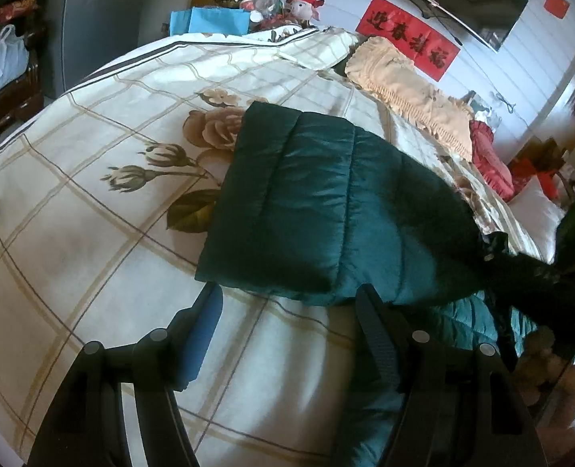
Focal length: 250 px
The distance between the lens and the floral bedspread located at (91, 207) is 163 millimeters.
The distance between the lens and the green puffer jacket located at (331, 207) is 167 millimeters.
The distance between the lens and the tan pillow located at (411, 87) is 778 millimeters.
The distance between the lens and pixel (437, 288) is 165 millimeters.
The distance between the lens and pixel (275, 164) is 178 millimeters.
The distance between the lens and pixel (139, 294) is 146 millimeters.
